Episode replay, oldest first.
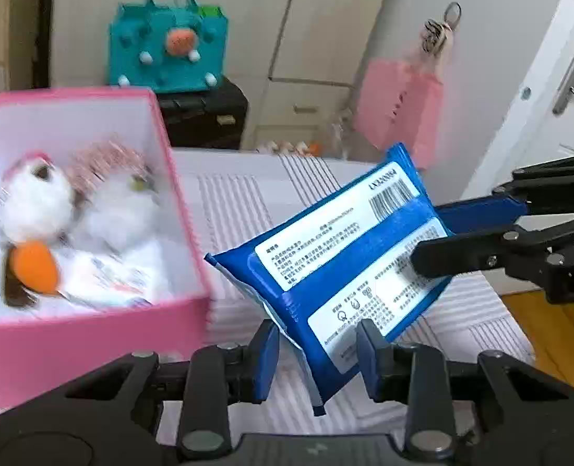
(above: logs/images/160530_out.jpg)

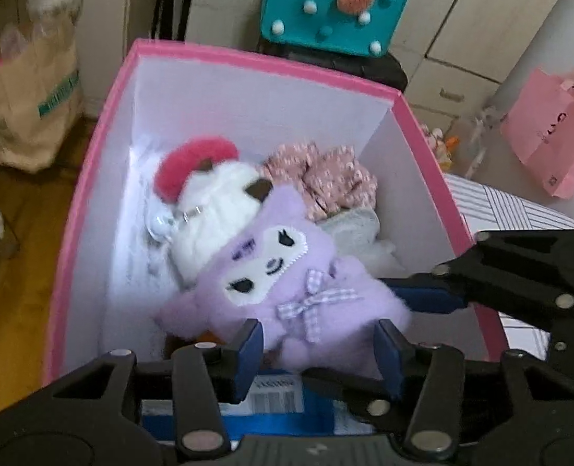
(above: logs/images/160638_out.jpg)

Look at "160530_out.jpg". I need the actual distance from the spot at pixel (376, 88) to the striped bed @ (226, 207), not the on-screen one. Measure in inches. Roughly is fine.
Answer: Approx. 34 inches
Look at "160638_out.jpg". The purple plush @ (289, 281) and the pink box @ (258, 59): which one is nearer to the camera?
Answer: The purple plush
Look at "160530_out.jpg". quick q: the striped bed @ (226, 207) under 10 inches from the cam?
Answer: No
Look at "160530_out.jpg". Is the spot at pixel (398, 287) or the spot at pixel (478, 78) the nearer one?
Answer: The spot at pixel (398, 287)
